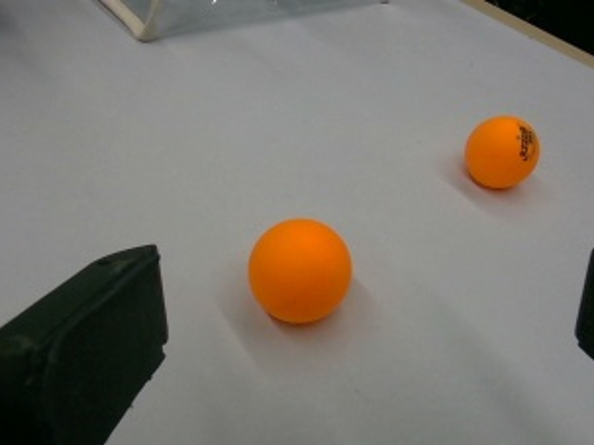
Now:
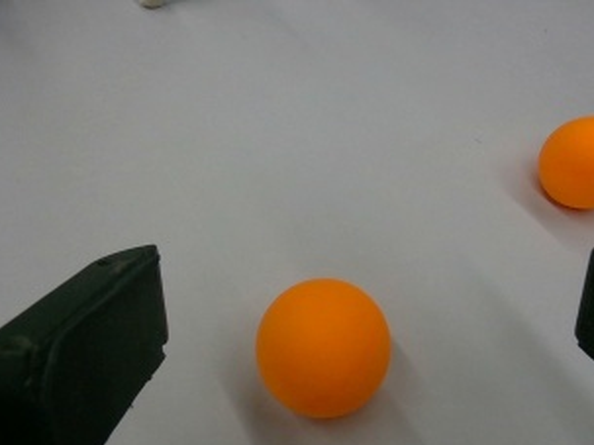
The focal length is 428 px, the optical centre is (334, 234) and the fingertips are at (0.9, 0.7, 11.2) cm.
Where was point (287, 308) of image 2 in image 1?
[271, 242]
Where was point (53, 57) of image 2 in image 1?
[62, 77]
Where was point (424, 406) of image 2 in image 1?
[380, 324]
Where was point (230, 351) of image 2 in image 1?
[225, 288]
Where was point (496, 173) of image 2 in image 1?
[433, 166]
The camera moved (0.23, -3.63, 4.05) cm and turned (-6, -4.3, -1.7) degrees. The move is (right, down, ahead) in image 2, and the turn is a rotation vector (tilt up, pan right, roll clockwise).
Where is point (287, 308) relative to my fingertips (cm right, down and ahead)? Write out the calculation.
In image 1: (271, 242)
Lens distortion: small
Corrected for the turn = (271, 242) rotated by (6, 4.3, 1.7) degrees = (304, 196)
Parallax in y = 196 − 308 = -112 px
Pixels from centre = 196 − 234 = -38 px
Depth = (focal length × move down − pixels from centre × move ahead) / parallax = (428 × (-3.63) − (-38) × 4.05) / (-112) = (-1553.64 − (-153.9)) / (-112) = -1399.74 / (-112) = 12.5 cm
Right of the camera = (x − centre x) × depth / focal length = (287 − 334) × 12.5 / 428 = -1.4 cm
Down from the camera = (y − centre y) × depth / focal length = (308 − 234) × 12.5 / 428 = 2.2 cm
From the fingertips = (right, down, depth) − fingertips = (-1.4, 2.2, 12.5) − (0.9, 0.7, 11.2) = (-2.3, 1.5, 1.3) cm
Between the fingers? no
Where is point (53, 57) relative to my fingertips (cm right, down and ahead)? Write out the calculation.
In image 1: (62, 77)
Lens distortion: small
Corrected for the turn = (62, 77) rotated by (6, 4.3, 1.7) degrees = (100, 25)
Parallax in x = 100 − 53 = 47 px
Pixels from centre = 100 − 334 = -234 px
Depth = (focal length × move right − pixels from centre × move ahead) / parallax = (428 × 0.23 − (-234) × 4.05) / 47 = (98.44 − (-947.7)) / 47 = 1046.14 / 47 = 22.3 cm
Right of the camera ≈ -14.8 cm
Down from the camera ≈ -9.3 cm
From the fingertips = (right, down, depth) − fingertips = (-14.8, -9.3, 22.3) − (0.9, 0.7, 11.2) = (-15.7, -10.0, 11.1) cm
Between the fingers? no
